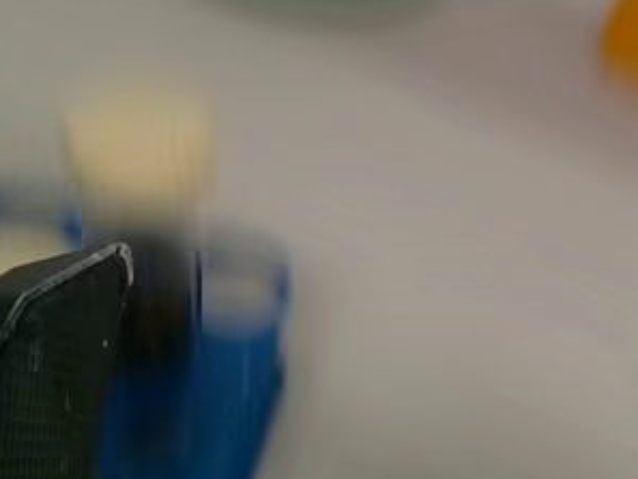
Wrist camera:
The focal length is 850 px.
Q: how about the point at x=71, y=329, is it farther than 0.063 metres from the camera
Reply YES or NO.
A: YES
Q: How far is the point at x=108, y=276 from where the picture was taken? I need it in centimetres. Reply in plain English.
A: The camera sees the point at x=108, y=276 at a depth of 9.6 centimetres.
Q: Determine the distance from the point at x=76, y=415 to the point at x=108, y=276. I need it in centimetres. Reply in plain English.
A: The direct distance between the point at x=76, y=415 and the point at x=108, y=276 works out to 1.7 centimetres.
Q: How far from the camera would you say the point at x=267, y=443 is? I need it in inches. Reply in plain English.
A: From the lens, the point at x=267, y=443 is about 11.1 inches away.
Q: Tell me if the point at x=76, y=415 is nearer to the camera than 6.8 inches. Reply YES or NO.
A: YES
